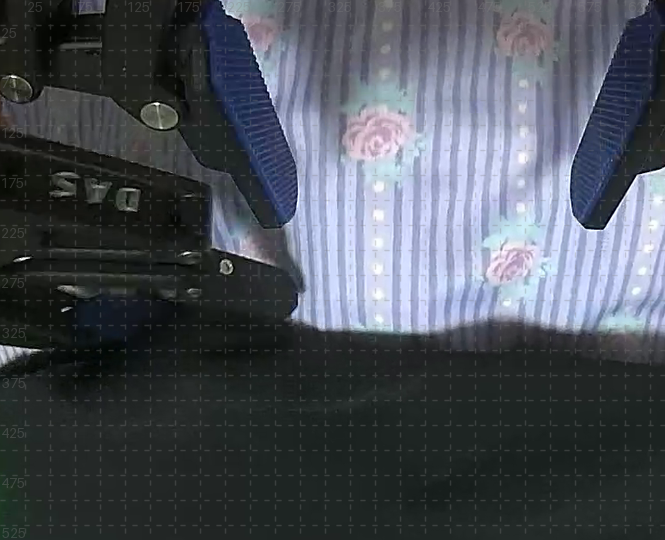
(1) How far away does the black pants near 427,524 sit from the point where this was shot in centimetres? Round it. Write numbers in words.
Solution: Twenty-one centimetres.
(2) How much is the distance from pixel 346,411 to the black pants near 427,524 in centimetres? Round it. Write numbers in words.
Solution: Seven centimetres.
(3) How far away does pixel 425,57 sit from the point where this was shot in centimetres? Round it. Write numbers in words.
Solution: Seventeen centimetres.
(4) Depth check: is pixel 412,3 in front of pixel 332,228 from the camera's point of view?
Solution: Yes.
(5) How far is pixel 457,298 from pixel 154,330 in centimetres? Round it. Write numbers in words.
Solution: Twelve centimetres.
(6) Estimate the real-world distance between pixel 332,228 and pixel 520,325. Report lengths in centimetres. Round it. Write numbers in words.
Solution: Eight centimetres.
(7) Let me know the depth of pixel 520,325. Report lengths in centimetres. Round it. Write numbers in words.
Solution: Nineteen centimetres.
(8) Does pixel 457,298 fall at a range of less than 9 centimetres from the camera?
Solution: No.
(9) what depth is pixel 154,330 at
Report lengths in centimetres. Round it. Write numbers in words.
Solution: Twenty-one centimetres.
